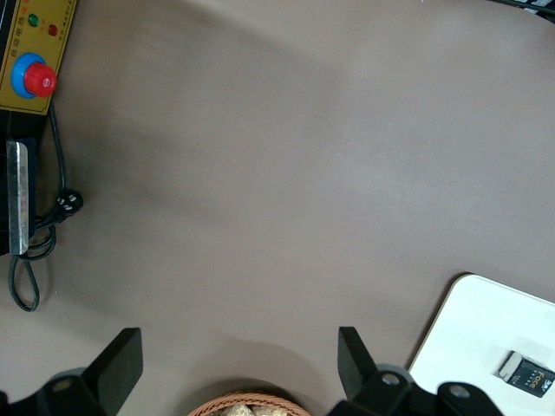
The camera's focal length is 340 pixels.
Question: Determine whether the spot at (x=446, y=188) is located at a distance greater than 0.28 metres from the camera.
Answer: yes

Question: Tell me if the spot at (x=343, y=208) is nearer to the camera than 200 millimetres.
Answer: no

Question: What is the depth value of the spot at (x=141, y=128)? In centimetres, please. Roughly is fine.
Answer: Roughly 51 centimetres.

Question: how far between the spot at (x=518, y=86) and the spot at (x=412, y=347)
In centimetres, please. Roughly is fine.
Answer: Around 43 centimetres.

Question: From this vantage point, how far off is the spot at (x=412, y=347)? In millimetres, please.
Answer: Around 552 millimetres.

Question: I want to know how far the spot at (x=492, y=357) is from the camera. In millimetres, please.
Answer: It's roughly 543 millimetres from the lens.

